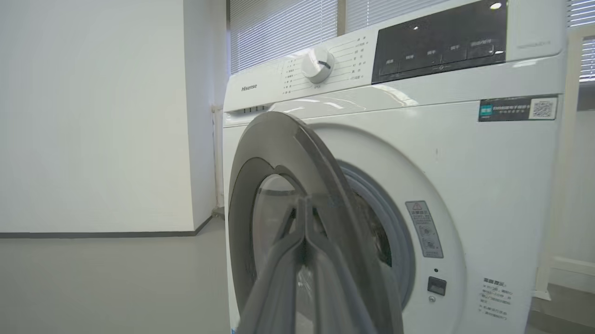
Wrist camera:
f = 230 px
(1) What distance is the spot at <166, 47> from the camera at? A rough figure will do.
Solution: Estimated at 57 in.
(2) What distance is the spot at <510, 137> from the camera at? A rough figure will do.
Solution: Estimated at 9 in.
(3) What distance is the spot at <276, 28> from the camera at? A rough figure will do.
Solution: Estimated at 54 in.
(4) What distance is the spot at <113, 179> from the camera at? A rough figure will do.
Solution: Estimated at 59 in.
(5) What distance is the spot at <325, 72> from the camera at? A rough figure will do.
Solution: Estimated at 15 in.
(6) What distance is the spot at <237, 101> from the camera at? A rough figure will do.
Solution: Estimated at 21 in.
